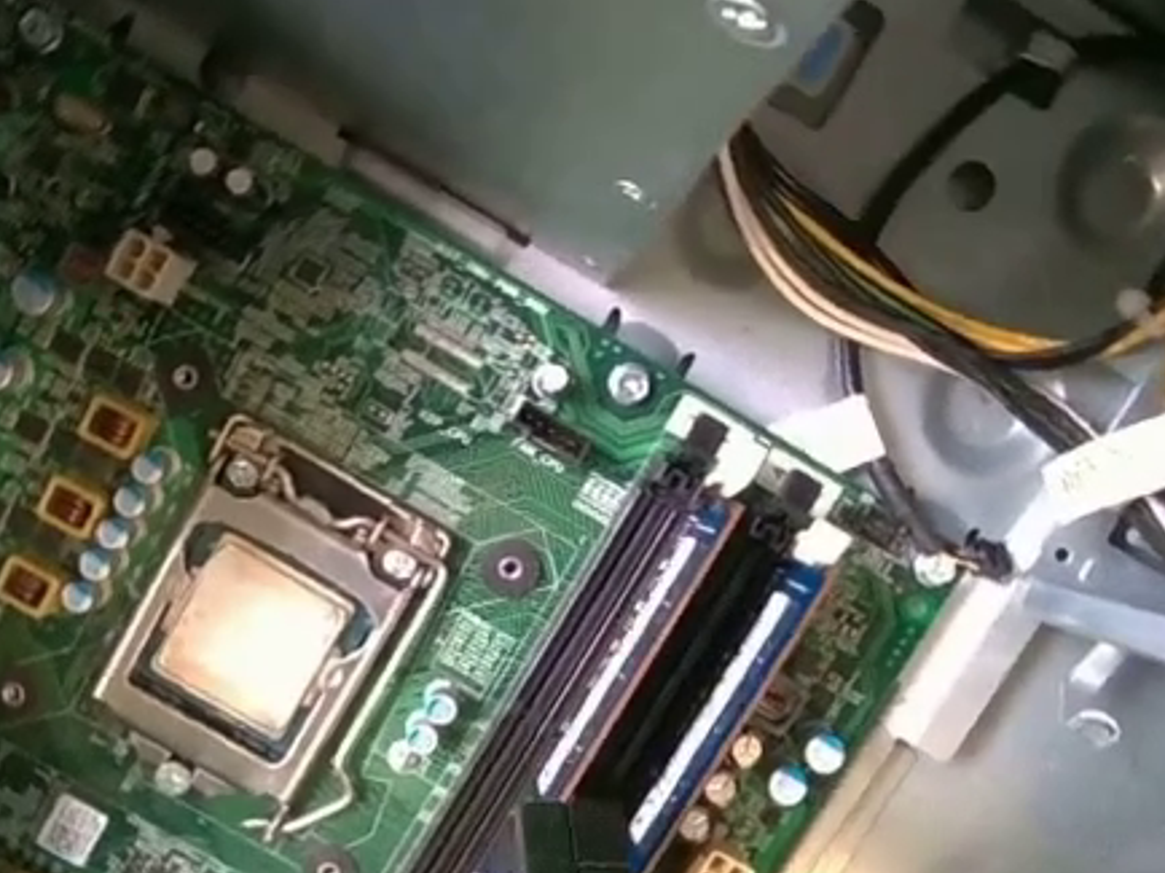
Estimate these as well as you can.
Operator: After a pan to centre the processor socket seen at [296, 589] that goes twice as far as needed, on which side of centre does the processor socket seen at [296, 589] end up, left or right?
Robot: Right
Operator: Suppose I mirror this picture across its vertical axis. Would the processor socket seen at [296, 589] then appear on the left or right?
Robot: Right
Operator: From the camera's own point of view, is the motherboard seen at [199, 541] toward its right or left?
Robot: Left
